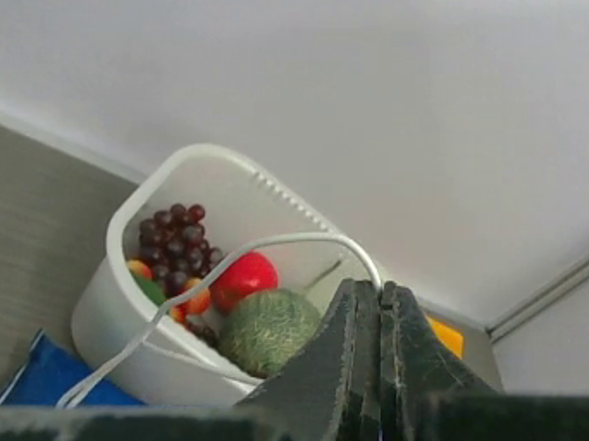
- What distance separates pixel 42,348 from the camera in inches?
- roughly 24.9 inches
- Give me the direct distance from pixel 536,157 to pixel 546,92. Measure in inches.
- roughly 4.5 inches
- what is distance of pixel 272,73 to the camera
Measure in inches.
- roughly 32.7 inches
- How much distance separates the camera from pixel 546,92 in inches?
- roughly 34.0 inches
